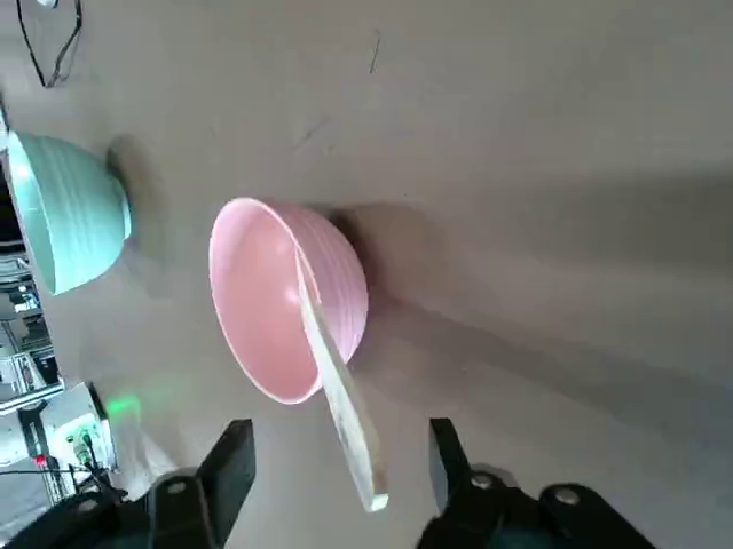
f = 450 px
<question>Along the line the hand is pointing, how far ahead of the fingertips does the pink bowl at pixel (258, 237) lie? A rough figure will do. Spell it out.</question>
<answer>fourteen centimetres</answer>
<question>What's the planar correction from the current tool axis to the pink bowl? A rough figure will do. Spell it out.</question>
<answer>left: six centimetres, up: six centimetres</answer>
